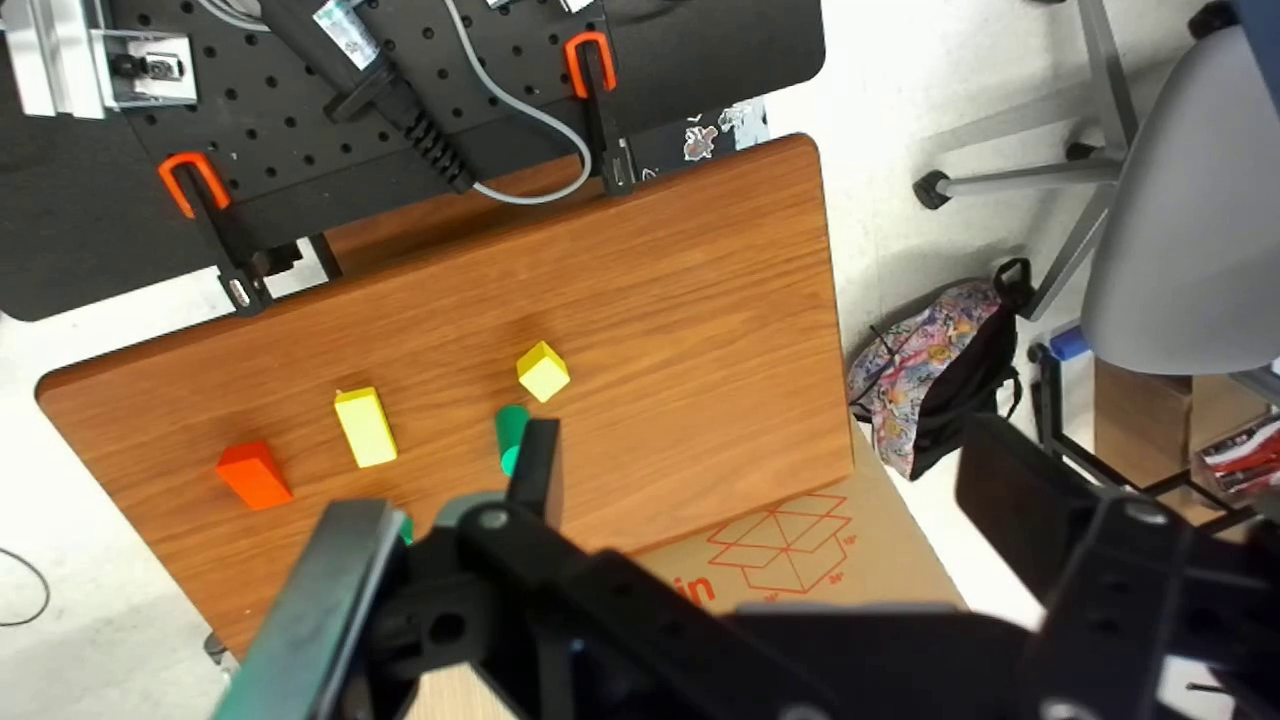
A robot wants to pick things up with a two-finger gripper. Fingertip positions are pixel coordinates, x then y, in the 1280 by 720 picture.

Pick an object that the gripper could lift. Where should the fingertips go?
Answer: [[517, 385], [566, 344]]

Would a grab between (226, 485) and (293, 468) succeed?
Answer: Yes

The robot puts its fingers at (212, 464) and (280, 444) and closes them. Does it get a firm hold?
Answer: Yes

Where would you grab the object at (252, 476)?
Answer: [[224, 490], [292, 452]]

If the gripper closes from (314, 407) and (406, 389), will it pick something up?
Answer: Yes

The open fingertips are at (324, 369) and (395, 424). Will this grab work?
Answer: No

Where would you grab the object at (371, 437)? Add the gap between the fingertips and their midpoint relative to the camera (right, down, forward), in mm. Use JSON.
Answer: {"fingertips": [[336, 428], [402, 413]], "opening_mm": 50, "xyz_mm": [-209, 45, 564]}

